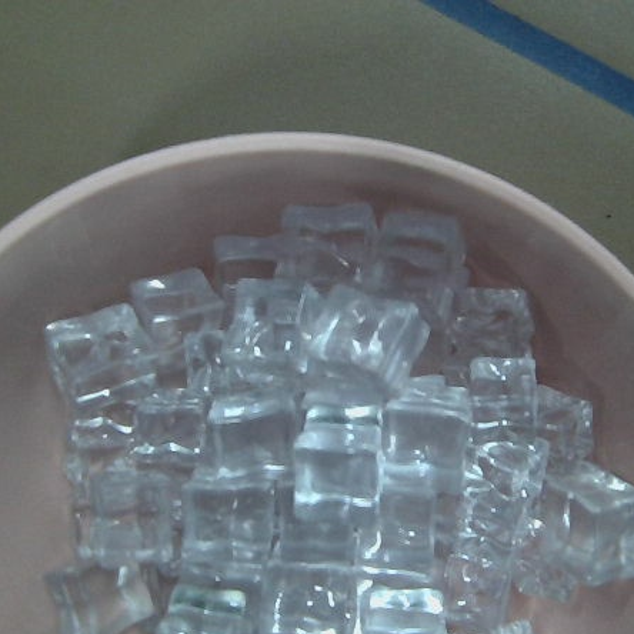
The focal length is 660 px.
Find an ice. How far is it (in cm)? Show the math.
Position in the image: (99, 600)
Edge pixels: (59, 613), (147, 589)
Apparent size = sqrt((147 - 59)^2 + (613 - 589)^2) = 91 px
Real size ≈ 2.7 cm
Distance from the camera = focal length * real size / apparent size = 660 * 2.7 / 91 = 19.6 cm
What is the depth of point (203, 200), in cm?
15.7
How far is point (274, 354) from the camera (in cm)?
17.5
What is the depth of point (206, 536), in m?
0.190
